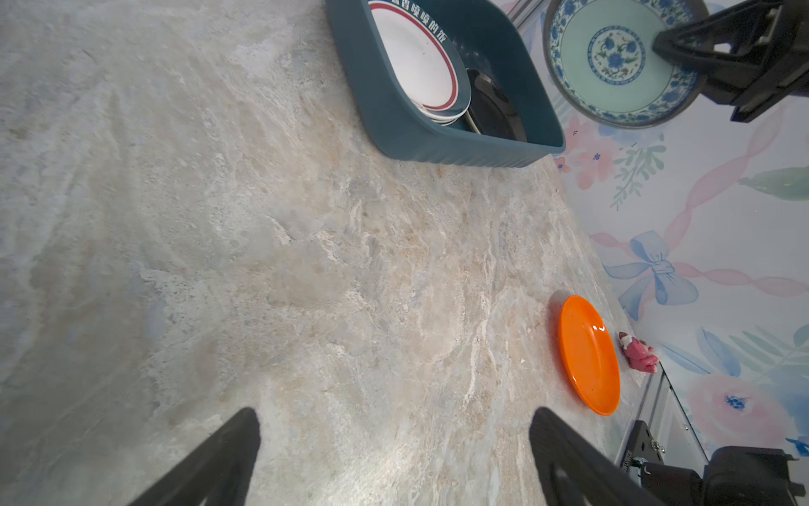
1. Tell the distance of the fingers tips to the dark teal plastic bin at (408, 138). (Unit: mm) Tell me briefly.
Right now, the dark teal plastic bin at (408, 138) is 231 mm from the gripper tips.
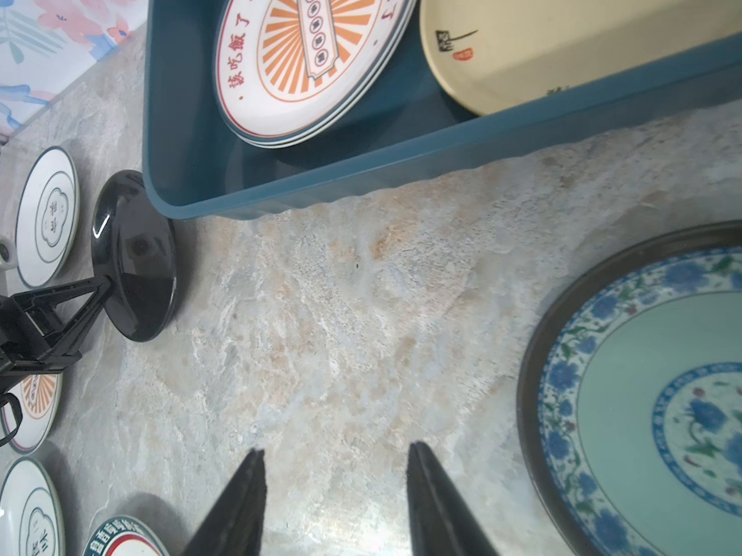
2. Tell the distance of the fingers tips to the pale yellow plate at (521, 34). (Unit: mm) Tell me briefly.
Right now, the pale yellow plate at (521, 34) is 217 mm from the gripper tips.
